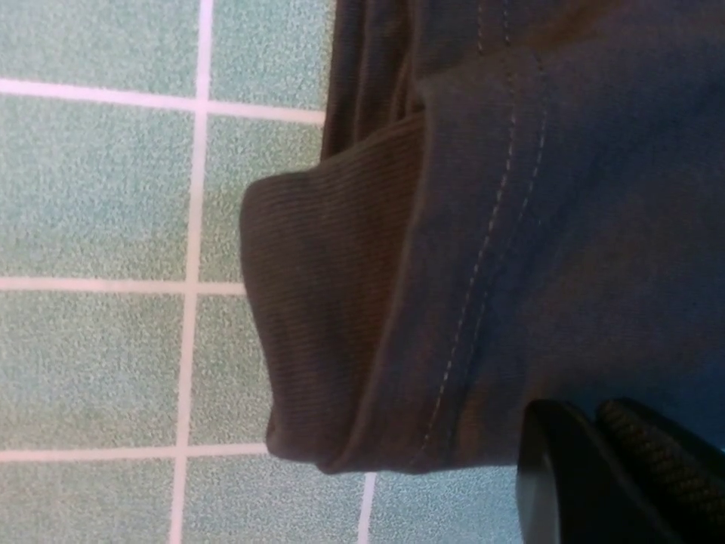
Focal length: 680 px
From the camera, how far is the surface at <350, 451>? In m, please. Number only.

0.131

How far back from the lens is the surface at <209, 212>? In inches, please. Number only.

5.7

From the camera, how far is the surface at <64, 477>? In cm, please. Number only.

15.0

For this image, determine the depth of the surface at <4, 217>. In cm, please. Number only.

13.4

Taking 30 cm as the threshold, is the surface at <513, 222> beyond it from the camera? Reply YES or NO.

NO

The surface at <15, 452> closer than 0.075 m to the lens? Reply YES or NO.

NO

